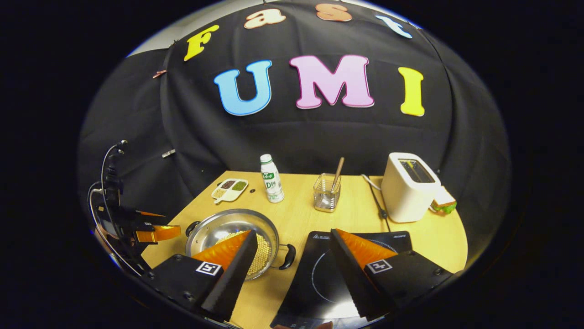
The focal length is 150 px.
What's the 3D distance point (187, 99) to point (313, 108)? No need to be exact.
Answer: 743 millimetres.
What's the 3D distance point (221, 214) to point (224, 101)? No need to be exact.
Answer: 678 millimetres.
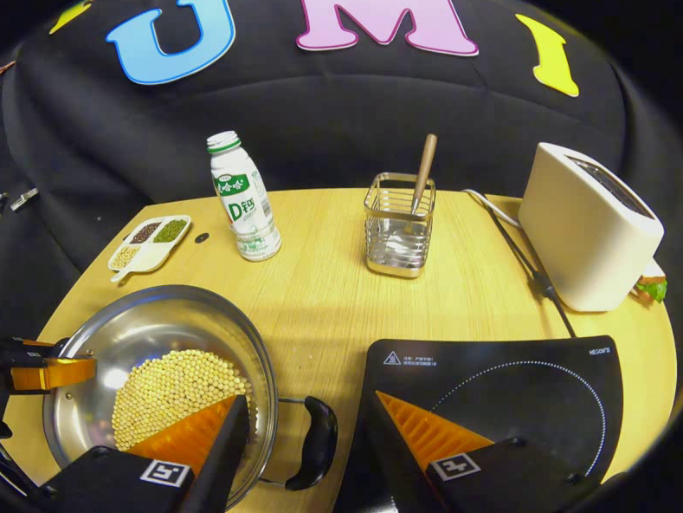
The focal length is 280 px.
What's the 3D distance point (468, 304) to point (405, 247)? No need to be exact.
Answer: 109 millimetres.
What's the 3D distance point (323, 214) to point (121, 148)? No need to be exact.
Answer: 557 millimetres.
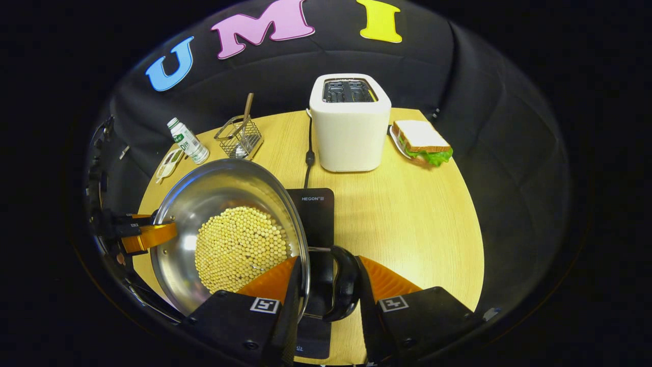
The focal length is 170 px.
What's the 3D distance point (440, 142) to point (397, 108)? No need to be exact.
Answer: 261 millimetres.
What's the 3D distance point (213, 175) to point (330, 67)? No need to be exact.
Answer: 581 millimetres.
